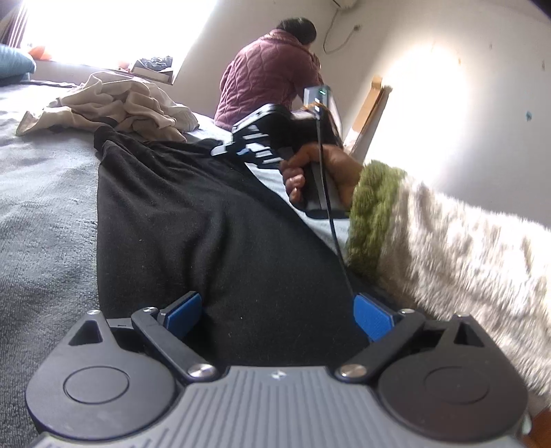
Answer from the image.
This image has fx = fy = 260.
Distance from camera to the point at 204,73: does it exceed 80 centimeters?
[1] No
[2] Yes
2
